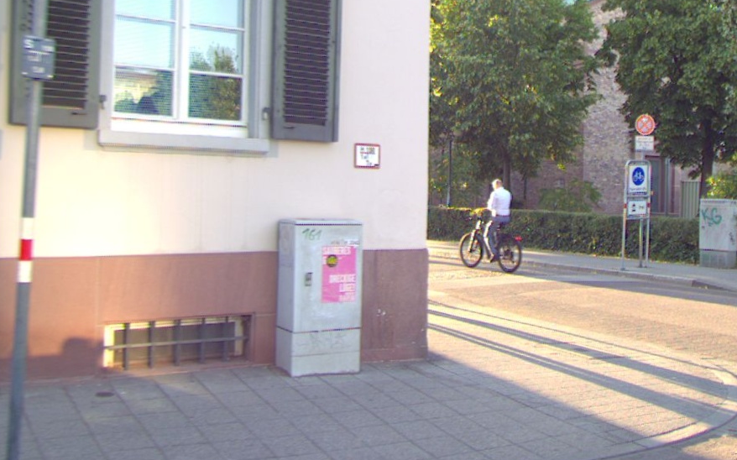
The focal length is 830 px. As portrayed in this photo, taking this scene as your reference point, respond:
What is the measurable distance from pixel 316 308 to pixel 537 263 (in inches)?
451

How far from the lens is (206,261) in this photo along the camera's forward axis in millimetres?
6374

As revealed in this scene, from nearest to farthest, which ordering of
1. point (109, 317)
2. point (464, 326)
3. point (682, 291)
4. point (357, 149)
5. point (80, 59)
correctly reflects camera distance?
1. point (80, 59)
2. point (109, 317)
3. point (357, 149)
4. point (464, 326)
5. point (682, 291)

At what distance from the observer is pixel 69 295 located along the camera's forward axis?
590cm

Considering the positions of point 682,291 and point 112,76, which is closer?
point 112,76

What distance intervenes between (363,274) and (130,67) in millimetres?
2508

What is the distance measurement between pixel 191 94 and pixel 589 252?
567 inches

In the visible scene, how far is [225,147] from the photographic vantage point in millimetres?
6411

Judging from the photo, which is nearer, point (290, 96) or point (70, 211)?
point (70, 211)

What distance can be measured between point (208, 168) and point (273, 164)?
519mm

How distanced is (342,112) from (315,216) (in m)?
0.99

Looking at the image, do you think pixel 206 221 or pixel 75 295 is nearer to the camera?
pixel 75 295

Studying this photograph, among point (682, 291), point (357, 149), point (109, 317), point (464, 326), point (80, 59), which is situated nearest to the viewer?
point (80, 59)

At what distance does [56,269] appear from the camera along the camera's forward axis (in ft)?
19.2

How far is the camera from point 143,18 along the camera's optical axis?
6.72 meters

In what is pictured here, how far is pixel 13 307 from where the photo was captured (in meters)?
5.75

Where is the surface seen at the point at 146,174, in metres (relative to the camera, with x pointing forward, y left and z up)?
(6.15, 1.63, 0.40)

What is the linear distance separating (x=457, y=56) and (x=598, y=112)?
41.0m

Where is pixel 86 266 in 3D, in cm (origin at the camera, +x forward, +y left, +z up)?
(597, 200, -24)

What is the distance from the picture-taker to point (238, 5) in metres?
6.58

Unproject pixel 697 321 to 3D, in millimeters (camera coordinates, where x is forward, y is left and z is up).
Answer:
(9807, -3944, -1048)

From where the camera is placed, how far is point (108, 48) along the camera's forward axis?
6.54 metres

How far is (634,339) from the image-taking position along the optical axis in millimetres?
8603
